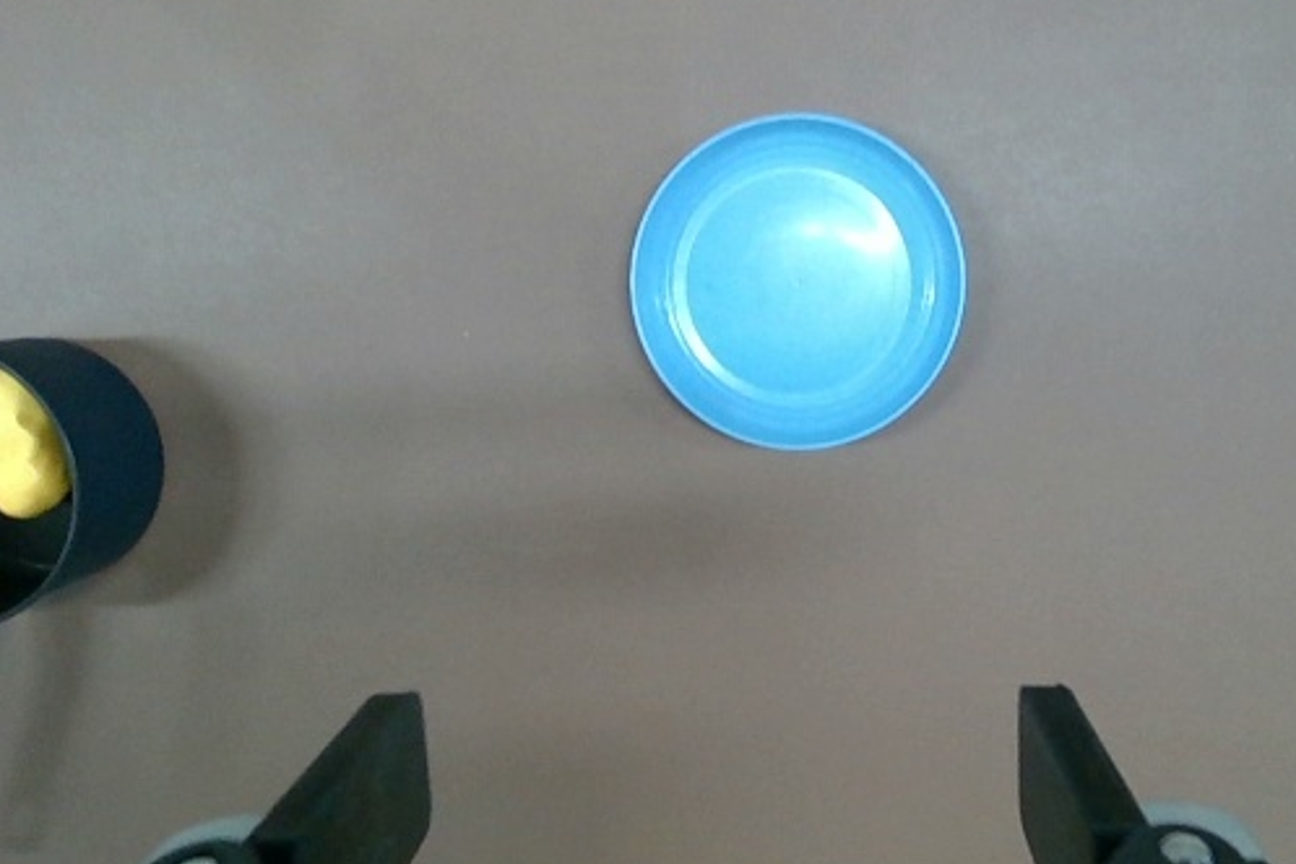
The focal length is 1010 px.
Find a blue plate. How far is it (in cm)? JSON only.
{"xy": [797, 251], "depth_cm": 60.7}
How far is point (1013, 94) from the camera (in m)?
0.60
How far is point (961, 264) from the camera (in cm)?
59.4
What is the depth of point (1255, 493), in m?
0.61
